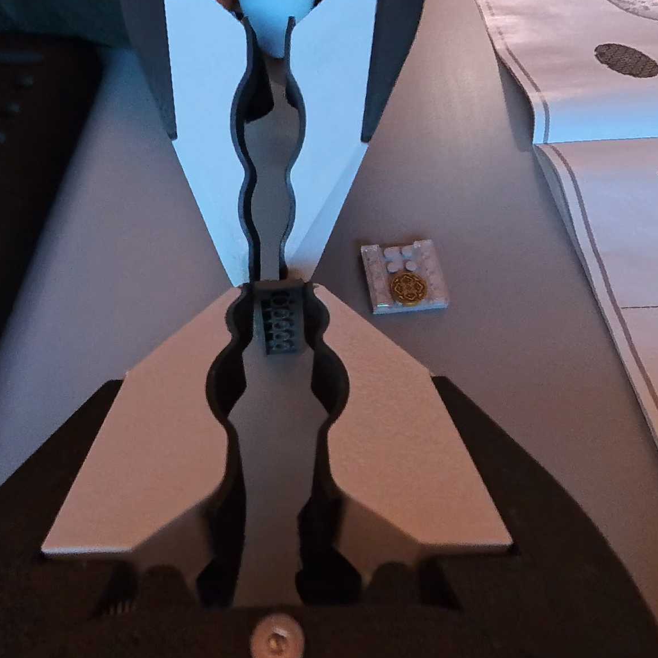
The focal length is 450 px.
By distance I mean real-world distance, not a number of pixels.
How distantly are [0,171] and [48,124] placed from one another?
3.8cm

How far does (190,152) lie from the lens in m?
0.15

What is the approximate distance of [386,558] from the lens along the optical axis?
68 mm

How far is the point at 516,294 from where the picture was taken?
20.8 centimetres

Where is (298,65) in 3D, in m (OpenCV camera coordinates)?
(-0.010, -0.081, 0.140)

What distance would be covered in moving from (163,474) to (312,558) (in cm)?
10.0

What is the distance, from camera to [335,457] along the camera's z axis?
78 mm

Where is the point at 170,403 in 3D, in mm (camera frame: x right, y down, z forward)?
(-32, 14, 86)

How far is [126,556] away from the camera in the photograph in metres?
0.06

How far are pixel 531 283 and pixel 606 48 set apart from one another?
180 mm

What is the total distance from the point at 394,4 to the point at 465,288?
11.3 centimetres

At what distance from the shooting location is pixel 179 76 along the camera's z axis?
139mm

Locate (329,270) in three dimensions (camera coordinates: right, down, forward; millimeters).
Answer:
(-1, -27, 206)

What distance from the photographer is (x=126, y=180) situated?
0.22 m

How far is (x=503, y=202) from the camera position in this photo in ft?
0.76

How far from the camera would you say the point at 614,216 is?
0.23 m
